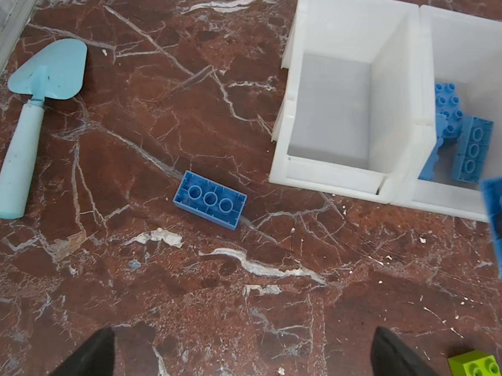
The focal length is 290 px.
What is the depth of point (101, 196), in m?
0.294
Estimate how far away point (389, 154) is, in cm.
27.9
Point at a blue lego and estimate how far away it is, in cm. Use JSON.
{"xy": [476, 128], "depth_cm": 30.5}
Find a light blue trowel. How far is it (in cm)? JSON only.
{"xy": [48, 77], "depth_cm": 29.3}
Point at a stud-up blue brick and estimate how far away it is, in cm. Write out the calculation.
Location: (210, 200)
Opposite edges: (179, 187), (241, 213)
Size in pixels = sqrt((241 - 179)^2 + (213 - 187)^2) = 67 px
True size: about 6.5 cm
Depth = focal length * true size / size in pixels = 290 * 6.5 / 67 = 28.1 cm
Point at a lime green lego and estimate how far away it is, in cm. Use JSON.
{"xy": [476, 371], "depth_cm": 25.8}
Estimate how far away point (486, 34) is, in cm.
29.5
